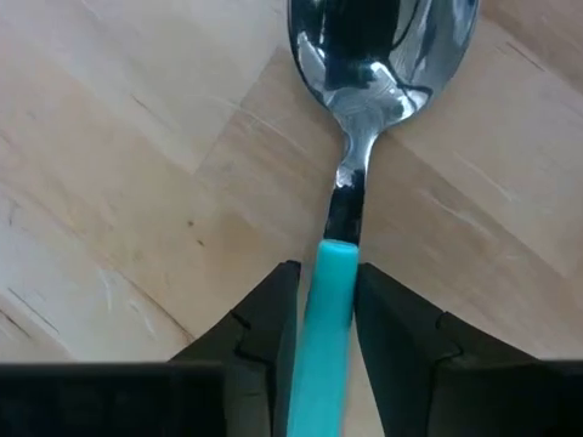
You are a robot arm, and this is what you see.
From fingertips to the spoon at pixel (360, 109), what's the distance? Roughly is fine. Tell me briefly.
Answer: The spoon at pixel (360, 109) lies roughly 5 cm from the fingertips.
